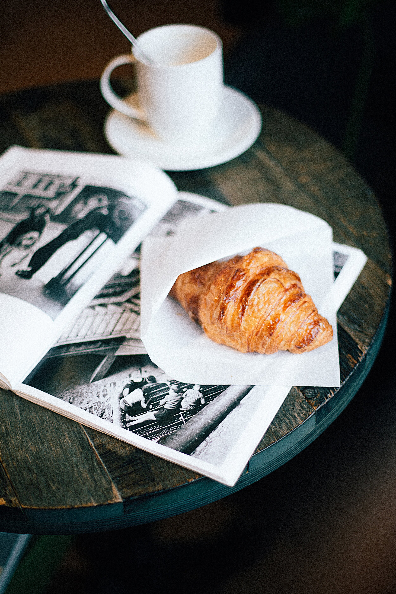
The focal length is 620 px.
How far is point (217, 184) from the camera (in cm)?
62.6
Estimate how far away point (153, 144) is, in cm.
65.6
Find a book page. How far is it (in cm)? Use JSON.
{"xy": [143, 389], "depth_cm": 46.3}
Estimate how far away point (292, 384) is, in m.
0.455
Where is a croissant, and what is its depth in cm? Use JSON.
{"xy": [252, 304], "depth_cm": 46.6}
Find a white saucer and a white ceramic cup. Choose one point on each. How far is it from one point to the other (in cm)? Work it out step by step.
White saucer: pixel (191, 155), depth ≈ 64.2 cm
White ceramic cup: pixel (174, 82), depth ≈ 58.0 cm
Difference across the image ≈ 5.6 cm
Depth difference = 64.2 - 58.0 = 6.2 cm
Total distance = sqrt(difference across the image^2 + depth difference^2) = sqrt(5.6^2 + 6.2^2) = 8.4 cm
